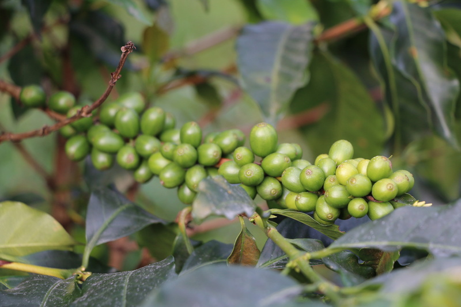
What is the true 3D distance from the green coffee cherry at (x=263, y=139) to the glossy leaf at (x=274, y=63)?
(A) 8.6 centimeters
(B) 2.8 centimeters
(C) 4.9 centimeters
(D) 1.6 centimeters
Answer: A
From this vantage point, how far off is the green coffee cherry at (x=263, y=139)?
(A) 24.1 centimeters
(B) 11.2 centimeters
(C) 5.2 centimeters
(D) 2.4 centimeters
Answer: A
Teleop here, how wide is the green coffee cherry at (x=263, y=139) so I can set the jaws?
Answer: 1.4 centimeters
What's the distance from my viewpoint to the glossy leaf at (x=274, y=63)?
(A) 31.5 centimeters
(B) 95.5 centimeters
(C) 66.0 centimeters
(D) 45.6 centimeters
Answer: A
